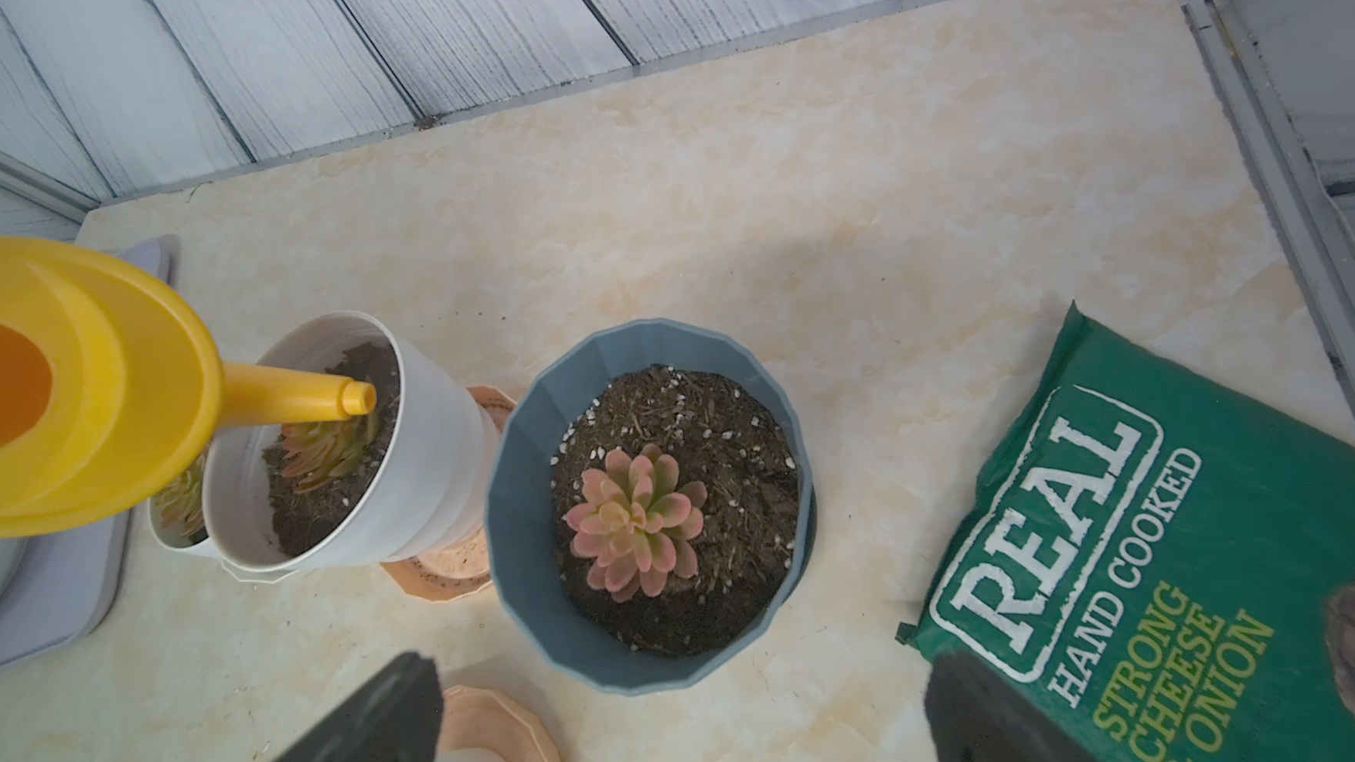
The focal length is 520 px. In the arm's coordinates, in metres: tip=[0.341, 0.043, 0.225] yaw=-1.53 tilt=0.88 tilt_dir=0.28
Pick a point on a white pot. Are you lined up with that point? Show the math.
White pot: at (430, 462)
Going straight down, the gripper lands at: (759, 627)
Gap right in the picture ≈ -0.168 m
Gap up in the picture ≈ 0.065 m
Picture right, in the arm's axes = (cos(yaw), sin(yaw)) = (cos(-1.53), sin(-1.53)) = (0.041, -0.999)
Picture up, in the arm's axes = (-sin(yaw), cos(yaw)) = (0.999, 0.041)
Move = gap right * picture right + gap up * picture up = -0.168 * (0.041, -0.999) + 0.065 * (0.999, 0.041) = (0.058, 0.170) m
Target = tip + move = (0.341, 0.043) + (0.058, 0.170) = (0.399, 0.213) m
Length of the move = sqrt(0.058^2 + 0.170^2) = 0.180 m
Lined up (within 0.02 m)? 0.180 >= 0.02, so no
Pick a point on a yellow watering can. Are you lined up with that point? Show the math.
Yellow watering can: at (110, 383)
Going straight down, the gripper lands at: (759, 627)
Gap right in the picture ≈ -0.191 m
Gap up in the picture ≈ 0.066 m
Picture right, in the arm's axes = (cos(yaw), sin(yaw)) = (cos(-1.53), sin(-1.53)) = (0.041, -0.999)
Picture up, in the arm's axes = (-sin(yaw), cos(yaw)) = (0.999, 0.041)
Move = gap right * picture right + gap up * picture up = -0.191 * (0.041, -0.999) + 0.066 * (0.999, 0.041) = (0.058, 0.194) m
Target = tip + move = (0.341, 0.043) + (0.058, 0.194) = (0.399, 0.237) m
Length of the move = sqrt(0.058^2 + 0.194^2) = 0.202 m
Lined up (within 0.02 m)? 0.202 >= 0.02, so no
